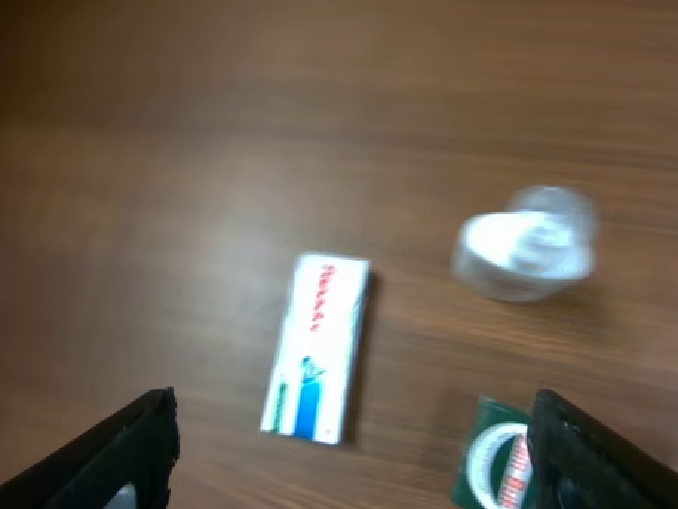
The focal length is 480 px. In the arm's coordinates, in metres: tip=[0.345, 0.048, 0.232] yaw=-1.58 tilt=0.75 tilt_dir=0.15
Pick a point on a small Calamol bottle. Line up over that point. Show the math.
Small Calamol bottle: pixel (524, 254)
Spot straight below the gripper: (404, 392)
Error right in the picture ≈ 0.064 m
Error up in the picture ≈ 0.068 m
Picture right, in the arm's axes = (cos(yaw), sin(yaw)) = (cos(-1.58), sin(-1.58)) = (-0.009, -1.000)
Picture up, in the arm's axes = (-sin(yaw), cos(yaw)) = (1.000, -0.009)
Move = error right × picture right + error up × picture up = 0.064 × (-0.009, -1.000) + 0.068 × (1.000, -0.009) = (0.067, -0.065) m
Target = tip + move = (0.345, 0.048) + (0.067, -0.065) = (0.412, -0.017) m
Distance to move = √(0.067² + (-0.065)²) = 0.093 m
Already lined up (within 0.02 m)? 0.093 ≥ 0.02, so no
